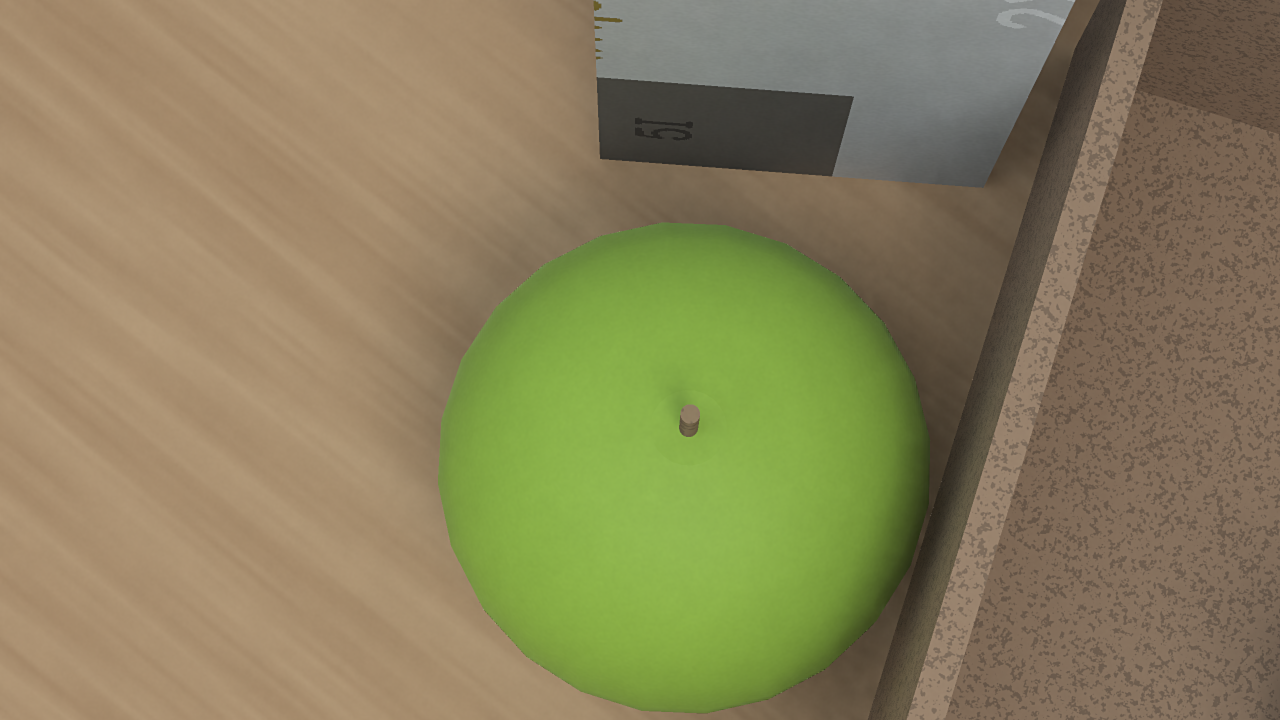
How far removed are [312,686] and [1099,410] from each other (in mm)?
127

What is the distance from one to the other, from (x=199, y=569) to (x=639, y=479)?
92 millimetres

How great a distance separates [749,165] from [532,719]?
9.2cm

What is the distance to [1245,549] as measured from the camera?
0.41 m

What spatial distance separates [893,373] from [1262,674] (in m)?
0.08

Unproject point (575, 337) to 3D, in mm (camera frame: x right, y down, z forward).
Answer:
(-9, -3, 364)

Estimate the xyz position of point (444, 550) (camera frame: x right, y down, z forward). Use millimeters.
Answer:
(-30, 29, 418)

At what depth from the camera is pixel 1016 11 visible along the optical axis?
1.134 ft

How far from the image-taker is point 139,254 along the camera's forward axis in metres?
0.43

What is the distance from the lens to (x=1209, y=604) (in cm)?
41.4

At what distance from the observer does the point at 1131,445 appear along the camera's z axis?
16.47 inches

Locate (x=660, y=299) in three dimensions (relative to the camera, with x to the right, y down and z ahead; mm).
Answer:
(3, -8, 364)

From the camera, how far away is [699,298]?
1.194ft

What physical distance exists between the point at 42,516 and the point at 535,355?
97 mm

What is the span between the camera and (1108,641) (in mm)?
412

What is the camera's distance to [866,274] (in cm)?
42.6

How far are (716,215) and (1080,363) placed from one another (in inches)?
2.39

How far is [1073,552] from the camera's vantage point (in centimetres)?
41.5
